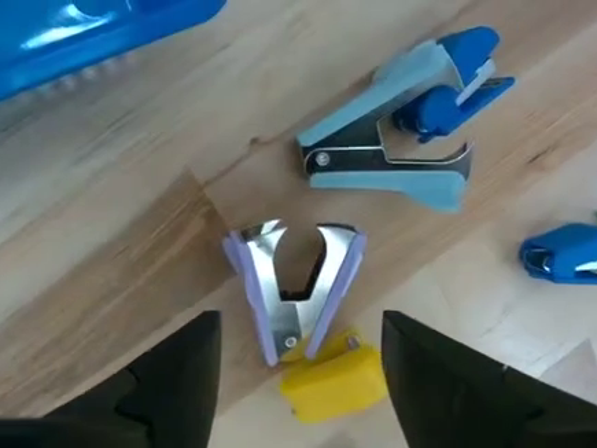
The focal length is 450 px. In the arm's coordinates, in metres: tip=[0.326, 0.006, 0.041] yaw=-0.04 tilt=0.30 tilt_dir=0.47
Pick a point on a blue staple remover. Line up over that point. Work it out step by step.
Blue staple remover: at (570, 252)
Going straight down, the gripper lands at: (267, 291)
Gap right in the picture ≈ 0.128 m
Gap up in the picture ≈ 0.005 m
Picture right, in the arm's axes = (cos(yaw), sin(yaw)) = (cos(-0.04), sin(-0.04)) = (0.999, -0.040)
Picture up, in the arm's axes = (-sin(yaw), cos(yaw)) = (0.040, 0.999)
Move = gap right × picture right + gap up × picture up = 0.128 × (0.999, -0.040) + 0.005 × (0.040, 0.999) = (0.128, 0.000) m
Target = tip + move = (0.326, 0.006) + (0.128, 0.000) = (0.454, 0.006) m
Length of the move = √(0.128² + 0.000²) = 0.128 m
Lined up already (within 0.02 m)? 0.128 ≥ 0.02, so no
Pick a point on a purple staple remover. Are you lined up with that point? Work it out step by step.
Purple staple remover: at (293, 315)
Going straight down, the gripper lands at: (267, 291)
Gap right in the picture ≈ 0.010 m
Gap up in the picture ≈ -0.011 m
Picture right, in the arm's axes = (cos(yaw), sin(yaw)) = (cos(-0.04), sin(-0.04)) = (0.999, -0.040)
Picture up, in the arm's axes = (-sin(yaw), cos(yaw)) = (0.040, 0.999)
Move = gap right × picture right + gap up × picture up = 0.010 × (0.999, -0.040) + (-0.011) × (0.040, 0.999) = (0.010, -0.011) m
Target = tip + move = (0.326, 0.006) + (0.010, -0.011) = (0.336, -0.005) m
Length of the move = √(0.010² + (-0.011)²) = 0.015 m
Lined up (within 0.02 m)? 0.015 < 0.02, so yes
